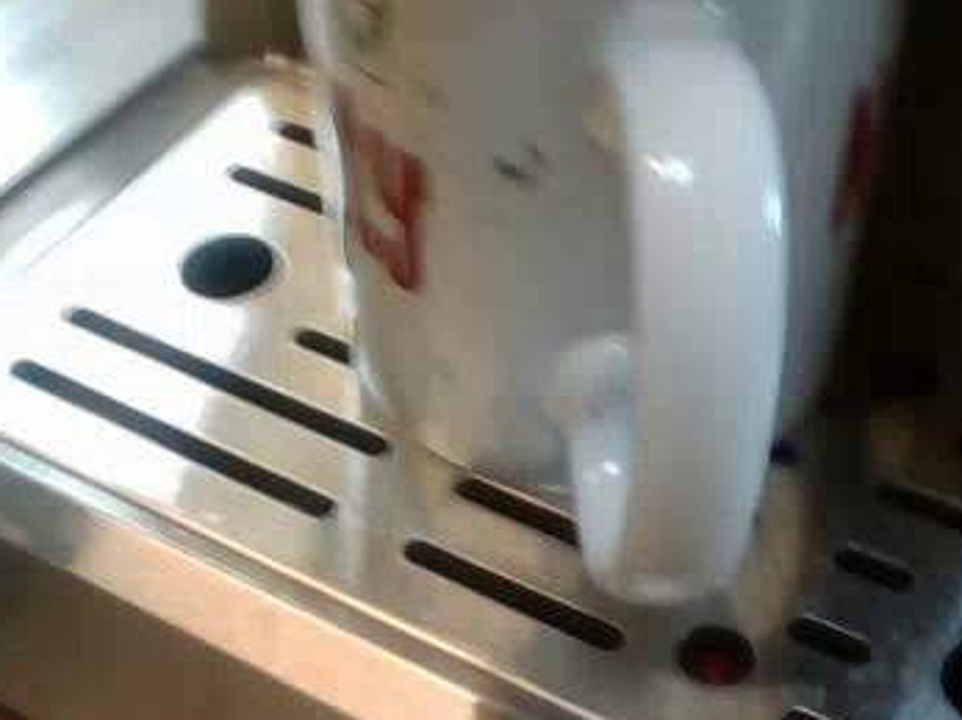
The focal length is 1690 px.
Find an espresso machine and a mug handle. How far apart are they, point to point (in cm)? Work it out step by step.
Espresso machine: at (15, 311), depth ≈ 30.6 cm
Mug handle: at (661, 408), depth ≈ 19.5 cm
Difference in the image plane ≈ 10.0 cm
Depth difference = 30.6 − 19.5 = 11.1 cm
Straight-line distance = √(difference in the image plane² + depth difference²) = √(10.0² + 11.1²) = 14.9 cm
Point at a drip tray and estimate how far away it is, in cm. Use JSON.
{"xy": [131, 510], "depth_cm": 27.1}
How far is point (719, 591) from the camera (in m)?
0.256
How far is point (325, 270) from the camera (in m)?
0.307
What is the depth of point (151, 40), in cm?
37.3
